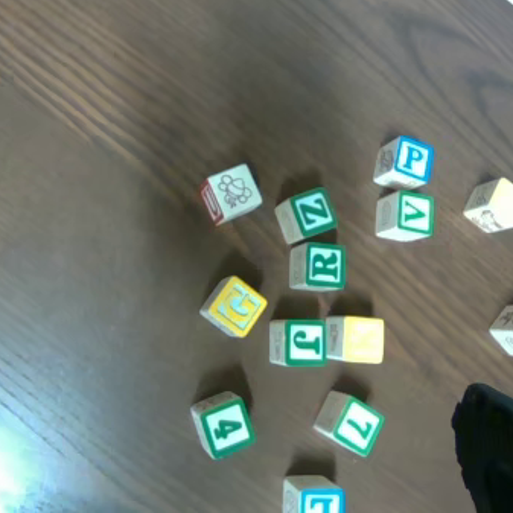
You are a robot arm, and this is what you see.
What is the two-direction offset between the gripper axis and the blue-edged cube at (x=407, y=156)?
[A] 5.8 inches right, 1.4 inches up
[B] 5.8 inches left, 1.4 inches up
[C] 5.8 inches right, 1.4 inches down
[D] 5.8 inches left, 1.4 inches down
C
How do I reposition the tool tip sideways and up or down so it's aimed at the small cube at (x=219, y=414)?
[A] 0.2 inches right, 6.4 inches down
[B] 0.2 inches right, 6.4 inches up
A
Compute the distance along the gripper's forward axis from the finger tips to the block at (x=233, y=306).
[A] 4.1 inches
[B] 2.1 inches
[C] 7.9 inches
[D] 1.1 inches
C
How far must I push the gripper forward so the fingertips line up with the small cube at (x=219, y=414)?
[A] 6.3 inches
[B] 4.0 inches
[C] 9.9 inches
A
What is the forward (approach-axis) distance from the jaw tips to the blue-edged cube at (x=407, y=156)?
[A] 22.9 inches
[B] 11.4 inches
B
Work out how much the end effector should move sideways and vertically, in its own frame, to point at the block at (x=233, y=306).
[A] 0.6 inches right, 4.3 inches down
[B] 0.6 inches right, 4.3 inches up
A
